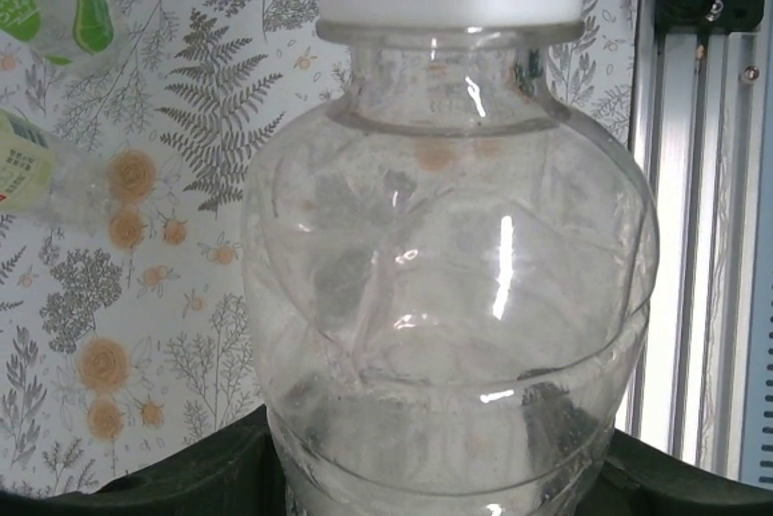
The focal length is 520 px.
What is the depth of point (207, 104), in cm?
39.7
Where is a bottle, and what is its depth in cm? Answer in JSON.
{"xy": [81, 36], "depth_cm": 35.9}
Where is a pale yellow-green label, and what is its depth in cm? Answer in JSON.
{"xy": [28, 160], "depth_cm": 31.0}
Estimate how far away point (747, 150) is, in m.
0.36
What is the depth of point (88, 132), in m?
0.40
